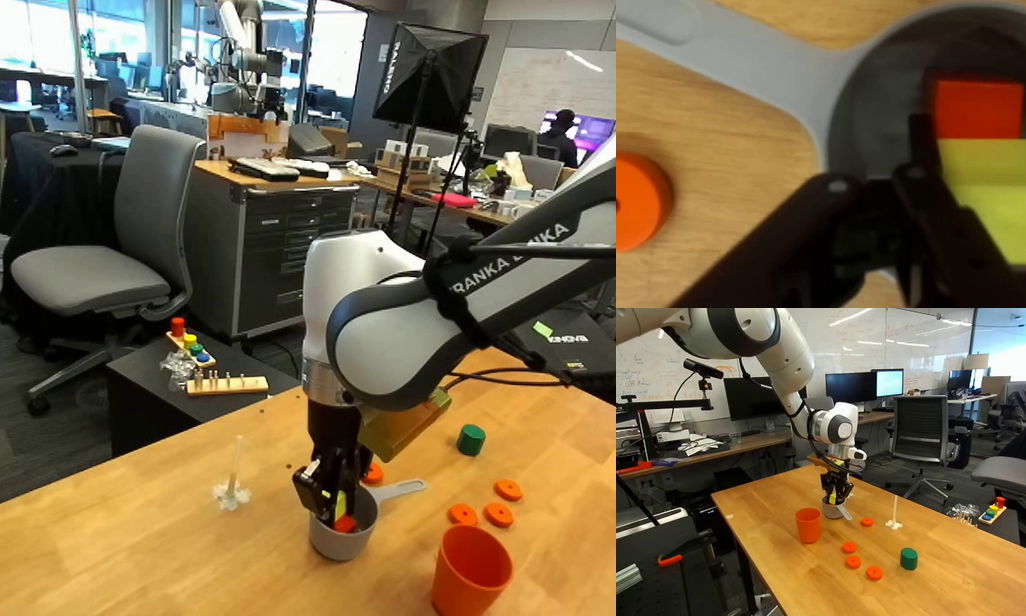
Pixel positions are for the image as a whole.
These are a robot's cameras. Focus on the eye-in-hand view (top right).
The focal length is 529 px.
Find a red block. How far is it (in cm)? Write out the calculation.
Pixel: (980, 110)
Edge pixels: (933, 108), (1023, 111)
Apparent size = √((1023 - 933)² + (111 - 108)²) = 90 px
Actual size ≈ 2.9 cm
Distance from the camera = focal length · actual size / apparent size = 529 · 2.9 / 90 = 17.0 cm
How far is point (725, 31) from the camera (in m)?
0.19
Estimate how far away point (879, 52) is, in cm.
19.5
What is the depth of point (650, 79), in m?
0.19
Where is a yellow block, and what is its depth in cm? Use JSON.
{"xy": [1009, 194], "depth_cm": 14.0}
